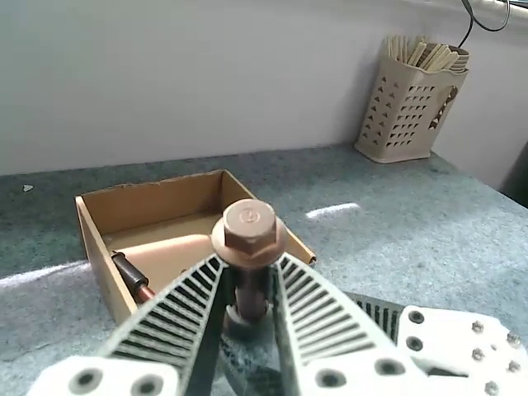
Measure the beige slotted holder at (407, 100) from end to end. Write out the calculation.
Real span ≈ 15.5 cm
Opposite edges: (394, 162), (422, 70)
Apparent span = √((422 - 394)² + (162 - 70)²) = 96 px
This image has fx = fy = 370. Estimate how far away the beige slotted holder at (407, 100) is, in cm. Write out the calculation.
Depth = focal length · real span / apparent span = 370 · 15.5 / 96 = 59.7 cm
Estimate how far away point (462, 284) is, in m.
0.400
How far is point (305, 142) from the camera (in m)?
0.617
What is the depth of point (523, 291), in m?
0.410
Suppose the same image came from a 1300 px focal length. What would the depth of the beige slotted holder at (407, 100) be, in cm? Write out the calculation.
Depth = focal length · real span / apparent span = 1300 · 15.5 / 96 = 209.9 cm
